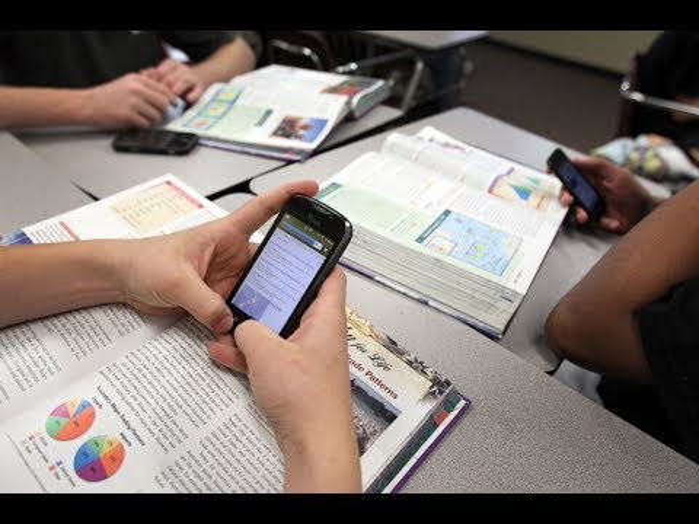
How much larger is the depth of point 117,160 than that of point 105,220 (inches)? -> 4.7 in.
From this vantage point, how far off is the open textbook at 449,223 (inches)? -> 23.5 in.
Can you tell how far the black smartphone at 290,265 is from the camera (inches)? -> 18.2 in.
